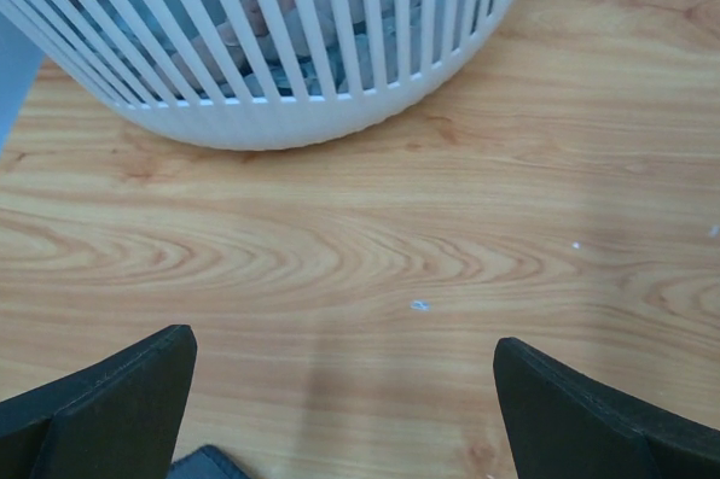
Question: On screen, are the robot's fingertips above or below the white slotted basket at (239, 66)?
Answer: below

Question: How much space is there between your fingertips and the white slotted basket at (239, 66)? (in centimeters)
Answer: 13.4 centimetres

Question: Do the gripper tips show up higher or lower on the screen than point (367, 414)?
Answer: higher

